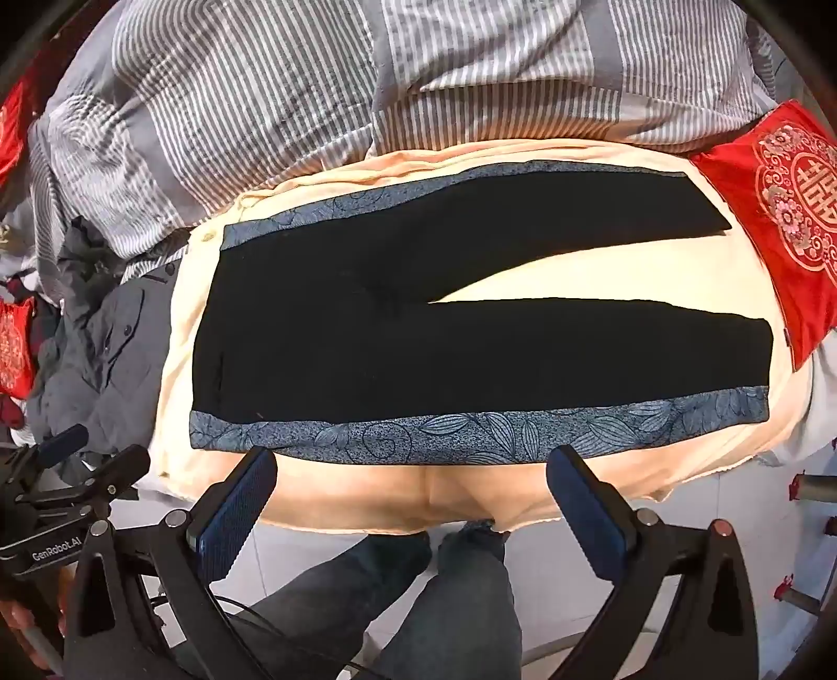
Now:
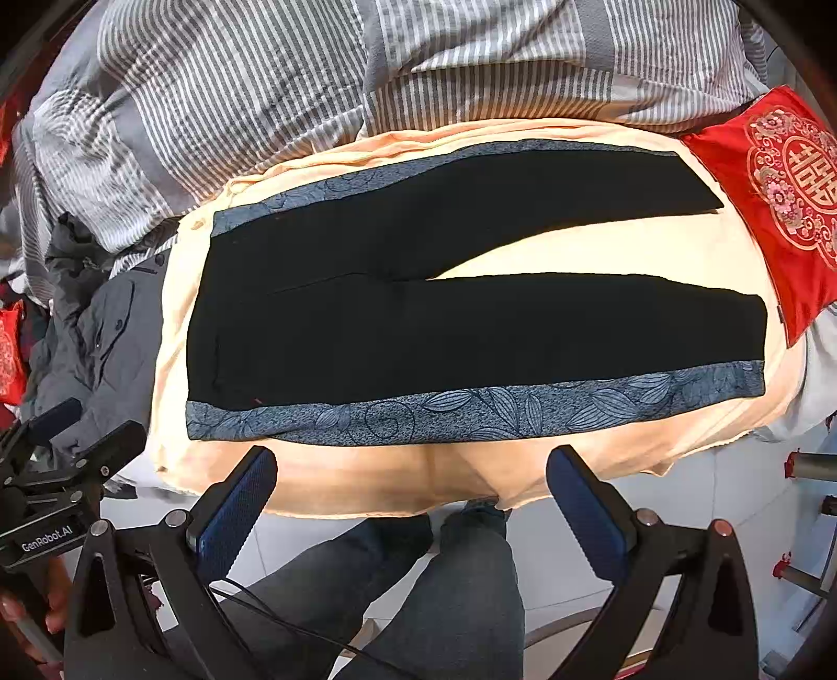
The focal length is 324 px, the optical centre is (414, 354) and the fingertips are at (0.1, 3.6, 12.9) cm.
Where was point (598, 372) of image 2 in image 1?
[597, 399]
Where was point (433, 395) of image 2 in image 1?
[431, 418]
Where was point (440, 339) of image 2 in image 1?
[439, 363]
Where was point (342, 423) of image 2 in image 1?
[340, 441]
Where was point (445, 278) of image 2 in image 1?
[448, 301]
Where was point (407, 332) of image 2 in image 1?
[407, 355]
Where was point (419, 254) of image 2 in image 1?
[423, 275]
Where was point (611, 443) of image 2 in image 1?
[608, 470]
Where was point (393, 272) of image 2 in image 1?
[397, 293]
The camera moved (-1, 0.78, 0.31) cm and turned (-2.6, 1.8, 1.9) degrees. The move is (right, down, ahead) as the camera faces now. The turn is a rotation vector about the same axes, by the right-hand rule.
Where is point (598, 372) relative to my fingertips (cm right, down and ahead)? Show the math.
Match in image 1: (597, 399)
Lens distortion: noticeable, but triangulation still works here
Without the rotation = (597, 399) rotated by (2.6, -1.8, -1.9) degrees = (584, 378)
Parallax in x = 584 − 598 = -14 px
Pixels from centre = 584 − 414 = 170 px
Depth = (focal length × move right − pixels from centre × move ahead) ÷ parallax = (324 × (-1) − 170 × 0.31) ÷ (-14) = (-324 − 52.7) ÷ (-14) = -376.7 ÷ (-14) = 26.9 cm
Right of the camera ≈ 17.3 cm
Down from the camera ≈ 1.7 cm
Offset = (right, down, depth) − fingertips = (17.3, 1.7, 26.9) − (0.1, 3.6, 12.9) = (17.2, -1.9, 14.0) cm
Would the fingertips close on that exact spot? no
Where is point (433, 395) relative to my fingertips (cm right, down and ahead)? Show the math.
Match in image 1: (431, 418)
Lens distortion: too large to triangulate
Estimated depth ≈ 30.0 cm
Right of the camera = (x − centre x) × depth ÷ focal length = (433 − 414) × 30.0 ÷ 324 = 1.8 cm
Down from the camera = (y − centre y) × depth ÷ focal length = (395 − 354) × 30.0 ÷ 324 = 3.8 cm
Offset = (right, down, depth) − fingertips = (1.8, 3.8, 30.0) − (0.1, 3.6, 12.9) = (1.7, 0.2, 17.1) cm
Would the fingertips close on that exact spot? no
